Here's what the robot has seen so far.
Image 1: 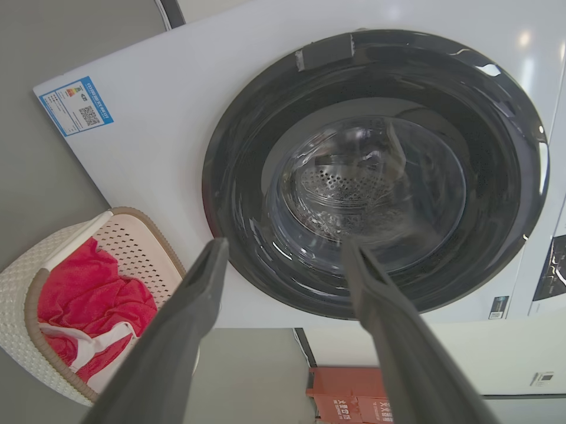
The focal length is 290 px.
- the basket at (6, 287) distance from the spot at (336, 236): 50 cm
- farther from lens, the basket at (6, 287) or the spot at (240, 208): The spot at (240, 208)
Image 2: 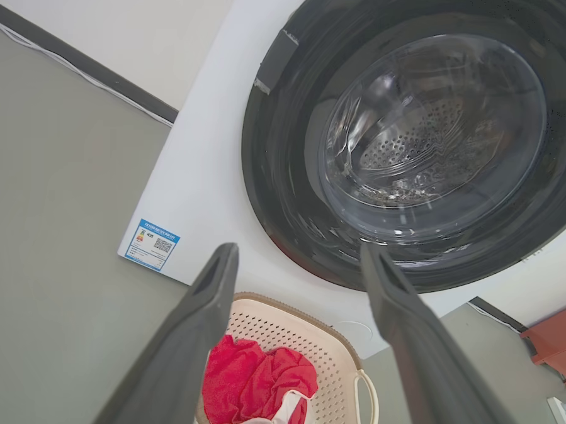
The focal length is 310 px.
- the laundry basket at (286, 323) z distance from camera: 61 cm
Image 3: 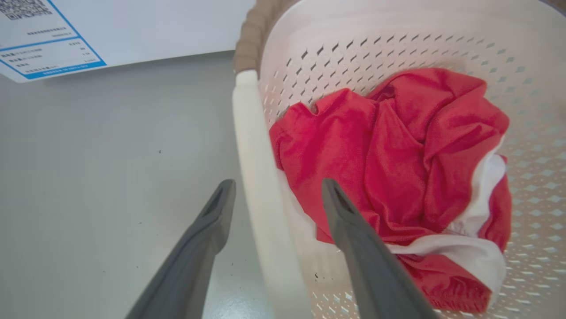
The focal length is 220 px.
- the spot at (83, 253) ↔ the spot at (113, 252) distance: 3 cm
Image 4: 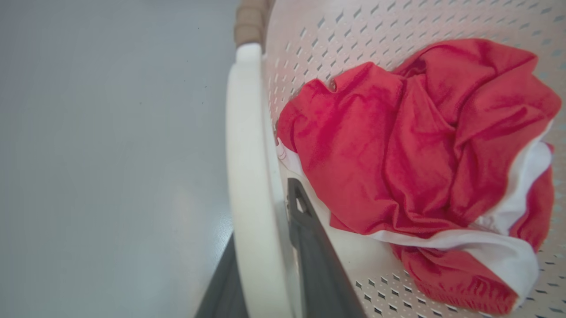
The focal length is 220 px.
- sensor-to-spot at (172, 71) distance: 43 cm
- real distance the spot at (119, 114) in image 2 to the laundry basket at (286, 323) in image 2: 88 cm
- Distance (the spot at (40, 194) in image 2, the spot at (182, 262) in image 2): 35 cm
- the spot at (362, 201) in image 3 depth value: 18 cm
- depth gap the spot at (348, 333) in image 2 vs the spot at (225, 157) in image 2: 23 cm
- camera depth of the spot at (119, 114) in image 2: 106 cm
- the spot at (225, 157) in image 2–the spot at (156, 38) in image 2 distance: 85 cm
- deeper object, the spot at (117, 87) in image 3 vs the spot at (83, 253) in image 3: The spot at (117, 87) in image 3
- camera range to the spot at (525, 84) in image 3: 17 cm
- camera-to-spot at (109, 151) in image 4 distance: 39 cm
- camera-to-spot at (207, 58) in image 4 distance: 44 cm
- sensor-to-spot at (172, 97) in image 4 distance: 42 cm
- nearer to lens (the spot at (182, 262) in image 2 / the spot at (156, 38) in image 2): The spot at (182, 262) in image 2
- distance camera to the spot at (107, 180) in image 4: 39 cm
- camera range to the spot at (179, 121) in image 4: 42 cm
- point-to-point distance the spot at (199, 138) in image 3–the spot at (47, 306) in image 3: 21 cm
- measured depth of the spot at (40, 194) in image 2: 69 cm
